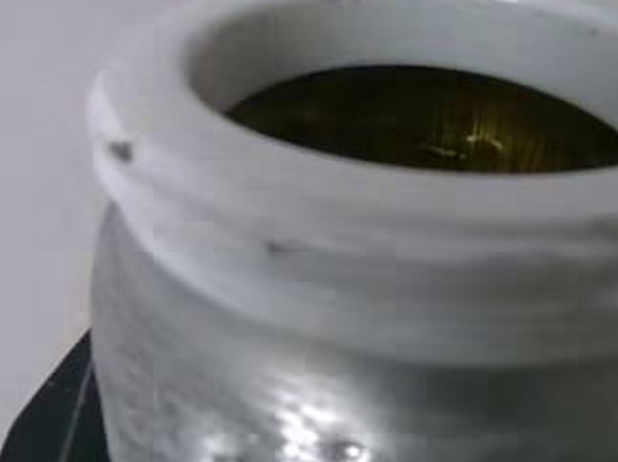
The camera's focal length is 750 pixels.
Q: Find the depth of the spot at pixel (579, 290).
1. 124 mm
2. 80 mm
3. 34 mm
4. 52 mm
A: 2
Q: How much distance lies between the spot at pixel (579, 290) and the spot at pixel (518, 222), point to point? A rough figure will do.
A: 11 mm
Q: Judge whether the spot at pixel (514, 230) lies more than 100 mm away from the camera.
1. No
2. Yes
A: 1
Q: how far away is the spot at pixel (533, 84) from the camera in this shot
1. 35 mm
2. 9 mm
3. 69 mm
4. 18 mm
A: 3
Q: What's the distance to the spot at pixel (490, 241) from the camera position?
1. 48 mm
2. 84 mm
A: 2
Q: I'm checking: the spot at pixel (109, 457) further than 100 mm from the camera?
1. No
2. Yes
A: 1
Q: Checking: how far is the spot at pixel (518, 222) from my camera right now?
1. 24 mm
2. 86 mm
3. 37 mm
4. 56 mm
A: 2
